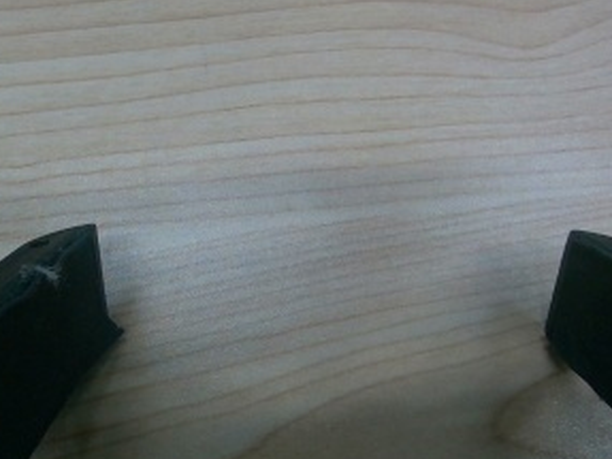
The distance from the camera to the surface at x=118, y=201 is 0.109 meters.
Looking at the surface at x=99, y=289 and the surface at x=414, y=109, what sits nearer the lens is the surface at x=99, y=289.
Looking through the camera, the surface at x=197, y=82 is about 0.126 meters away.
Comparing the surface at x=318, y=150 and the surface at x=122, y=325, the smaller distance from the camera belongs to the surface at x=122, y=325.
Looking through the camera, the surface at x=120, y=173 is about 0.113 meters away.
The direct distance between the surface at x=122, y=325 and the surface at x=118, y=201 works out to 0.031 meters.
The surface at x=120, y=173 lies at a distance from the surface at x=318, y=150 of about 0.050 meters.
